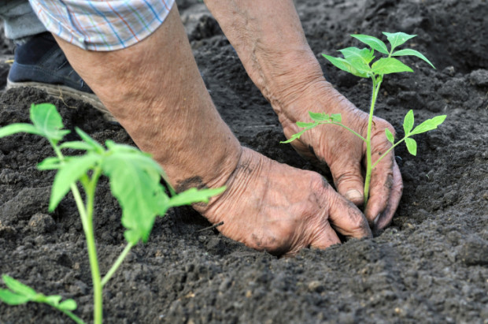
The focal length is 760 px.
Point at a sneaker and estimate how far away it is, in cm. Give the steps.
Pixel: (49, 72)
Edges: (15, 49), (115, 120)
Apparent span = √((115 − 15)² + (120 − 49)²) = 123 px
Physical span ≈ 14.9 cm
Distance = focal length × physical span ÷ apparent span = 760 × 14.9 ÷ 123 = 92.1 cm
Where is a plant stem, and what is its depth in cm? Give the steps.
Pixel: (367, 135)
Edges: (364, 206), (378, 76)
Apparent span = √((378 − 364)² + (206 − 76)²) = 131 px
Physical span ≈ 12.2 cm
Distance = focal length × physical span ÷ apparent span = 760 × 12.2 ÷ 131 = 70.8 cm
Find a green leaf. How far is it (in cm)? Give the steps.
Pixel: (135, 190)
Edges: (124, 147), (146, 240)
Apparent span = √((146 − 124)² + (240 − 147)²) = 96 px
Physical span ≈ 6.2 cm
Distance = focal length × physical span ÷ apparent span = 760 × 6.2 ÷ 96 = 49.1 cm
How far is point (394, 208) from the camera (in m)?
0.759
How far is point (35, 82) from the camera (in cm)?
92.8
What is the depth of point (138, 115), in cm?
68.4
